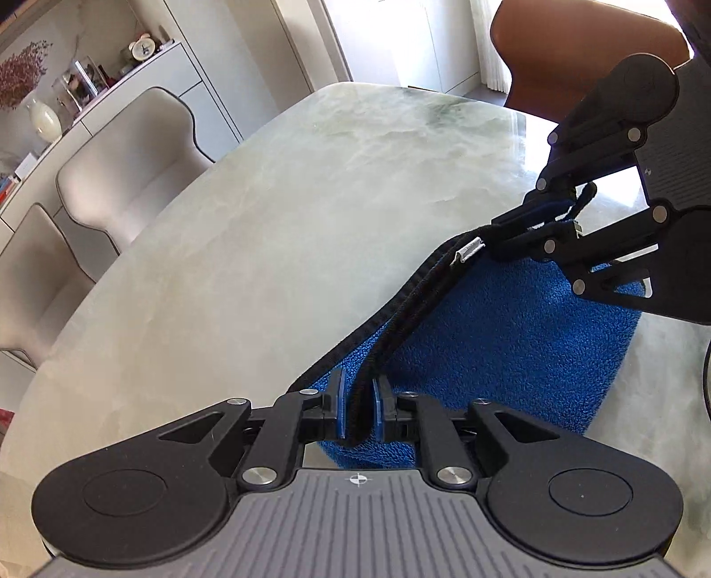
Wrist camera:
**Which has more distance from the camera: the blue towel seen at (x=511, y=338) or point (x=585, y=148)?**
The blue towel seen at (x=511, y=338)

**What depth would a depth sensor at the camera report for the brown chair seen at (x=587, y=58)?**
40.9 centimeters

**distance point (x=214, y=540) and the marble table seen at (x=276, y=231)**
28.6 centimeters

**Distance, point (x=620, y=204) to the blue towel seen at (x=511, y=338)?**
18.1 centimeters

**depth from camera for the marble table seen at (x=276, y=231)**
30.2 centimeters

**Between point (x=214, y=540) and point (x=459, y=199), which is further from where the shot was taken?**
Point (x=459, y=199)

